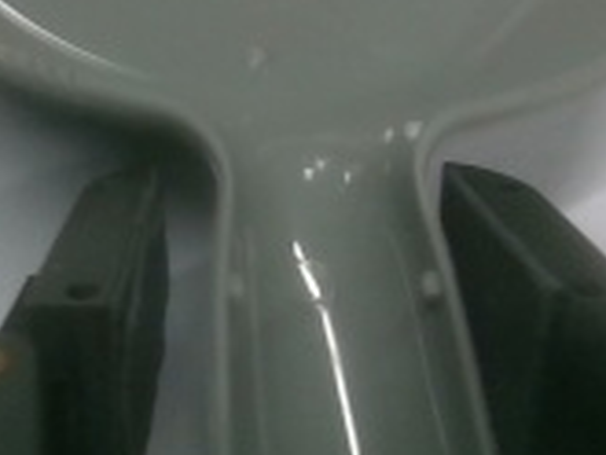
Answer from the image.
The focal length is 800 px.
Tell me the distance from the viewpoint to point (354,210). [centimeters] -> Close to 9.9 cm.
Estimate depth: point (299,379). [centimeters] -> 8.6 cm, roughly.
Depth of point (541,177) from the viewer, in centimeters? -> The depth is 13.6 cm.
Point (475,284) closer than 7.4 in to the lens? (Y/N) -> Y
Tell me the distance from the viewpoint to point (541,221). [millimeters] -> 89 mm or so.
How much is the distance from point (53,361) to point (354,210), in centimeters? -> Close to 4.3 cm.
